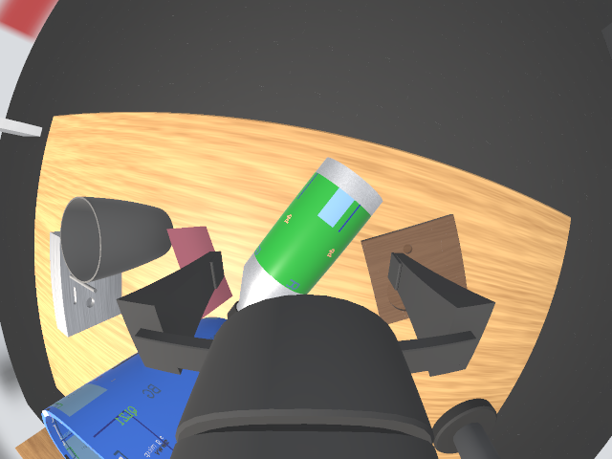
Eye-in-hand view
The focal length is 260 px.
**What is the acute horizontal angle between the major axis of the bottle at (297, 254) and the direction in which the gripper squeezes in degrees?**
around 52 deg

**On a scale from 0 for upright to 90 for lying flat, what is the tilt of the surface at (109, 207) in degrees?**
around 1 deg

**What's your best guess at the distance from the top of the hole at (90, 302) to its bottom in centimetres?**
around 0.5 cm

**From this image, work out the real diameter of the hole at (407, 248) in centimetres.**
around 0.9 cm

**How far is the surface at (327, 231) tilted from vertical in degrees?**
around 72 deg

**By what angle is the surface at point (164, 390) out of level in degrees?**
around 89 deg

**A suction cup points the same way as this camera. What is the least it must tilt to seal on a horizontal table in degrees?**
around 8 deg

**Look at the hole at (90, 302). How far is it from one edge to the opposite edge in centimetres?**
around 1.3 cm

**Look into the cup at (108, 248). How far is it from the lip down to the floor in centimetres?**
around 10.5 cm

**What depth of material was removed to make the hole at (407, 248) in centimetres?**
around 0.5 cm

